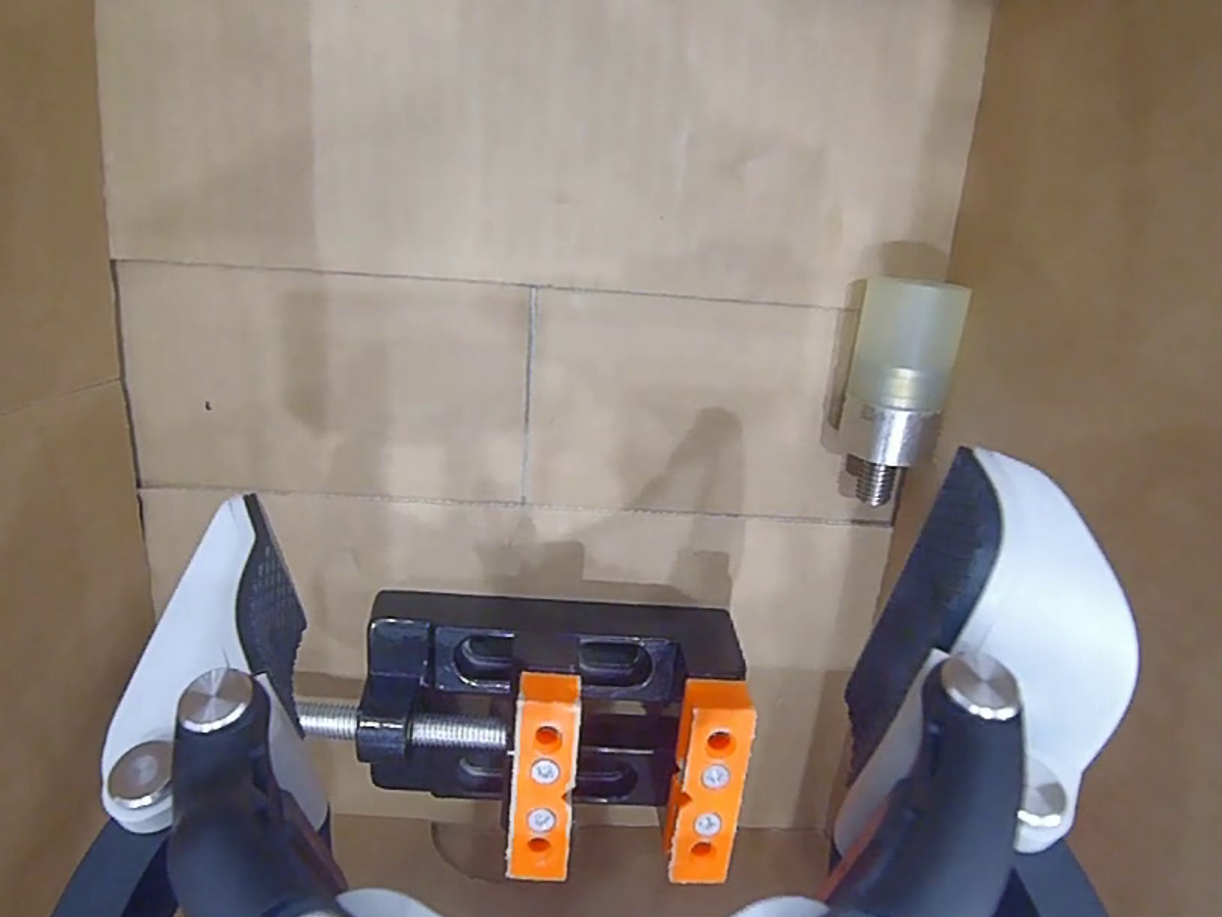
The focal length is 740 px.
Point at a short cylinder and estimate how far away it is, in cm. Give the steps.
Pixel: (902, 371)
Opposite edges: (860, 498), (912, 277)
Span in the image = sqrt((912 - 860)^2 + (498 - 277)^2) = 227 px
Physical span ≈ 6.1 cm
Depth = focal length * physical span / span in the image = 740 * 6.1 / 227 = 19.9 cm
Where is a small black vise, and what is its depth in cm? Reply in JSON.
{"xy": [558, 728], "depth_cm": 17.9}
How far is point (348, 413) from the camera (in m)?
0.204
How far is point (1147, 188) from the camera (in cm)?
12.7
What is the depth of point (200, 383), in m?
0.200
